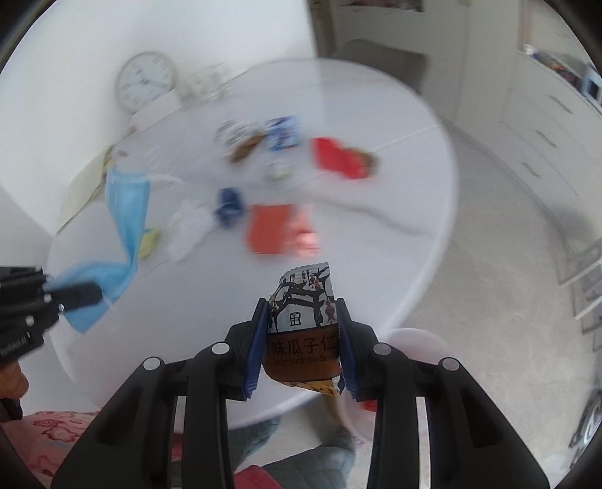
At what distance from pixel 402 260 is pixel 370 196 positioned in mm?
100

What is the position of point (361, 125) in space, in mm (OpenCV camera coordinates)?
(116, -230, 386)

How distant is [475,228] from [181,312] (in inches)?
53.94

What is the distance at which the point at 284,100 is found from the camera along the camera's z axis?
49.0 cm

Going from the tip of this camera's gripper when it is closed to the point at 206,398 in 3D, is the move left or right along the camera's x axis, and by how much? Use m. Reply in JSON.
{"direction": "left", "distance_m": 0.029}

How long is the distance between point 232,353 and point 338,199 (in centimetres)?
26.2

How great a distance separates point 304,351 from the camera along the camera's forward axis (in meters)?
0.101

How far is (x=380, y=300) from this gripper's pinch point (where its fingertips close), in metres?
0.132

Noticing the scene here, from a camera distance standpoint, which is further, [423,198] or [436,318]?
[436,318]

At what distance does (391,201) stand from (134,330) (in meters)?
0.405

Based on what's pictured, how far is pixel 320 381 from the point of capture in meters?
0.100

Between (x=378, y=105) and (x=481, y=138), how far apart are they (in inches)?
63.00

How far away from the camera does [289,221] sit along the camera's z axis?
284 mm

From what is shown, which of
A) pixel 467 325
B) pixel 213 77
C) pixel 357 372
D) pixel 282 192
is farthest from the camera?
pixel 467 325

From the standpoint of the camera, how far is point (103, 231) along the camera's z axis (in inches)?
15.12

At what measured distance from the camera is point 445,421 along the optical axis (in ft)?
0.147

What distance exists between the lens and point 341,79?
0.526 m

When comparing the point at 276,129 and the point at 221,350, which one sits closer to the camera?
the point at 221,350

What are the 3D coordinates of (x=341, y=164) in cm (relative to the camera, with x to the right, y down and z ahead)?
(5.7, -11.6, 30.6)

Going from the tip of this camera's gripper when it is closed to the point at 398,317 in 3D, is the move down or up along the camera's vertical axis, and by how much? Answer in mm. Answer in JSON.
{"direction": "down", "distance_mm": 36}

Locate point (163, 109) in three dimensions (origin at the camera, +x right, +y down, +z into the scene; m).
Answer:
(-0.497, -0.499, 0.620)

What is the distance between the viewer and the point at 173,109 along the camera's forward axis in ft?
2.110

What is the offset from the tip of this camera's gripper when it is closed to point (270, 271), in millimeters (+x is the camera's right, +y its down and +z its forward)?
(-36, -9, 140)

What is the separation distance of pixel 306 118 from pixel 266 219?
0.280m

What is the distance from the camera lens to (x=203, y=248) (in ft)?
0.996

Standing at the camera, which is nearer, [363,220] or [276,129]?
[363,220]

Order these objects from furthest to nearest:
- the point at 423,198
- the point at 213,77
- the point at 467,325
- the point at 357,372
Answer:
1. the point at 467,325
2. the point at 213,77
3. the point at 423,198
4. the point at 357,372
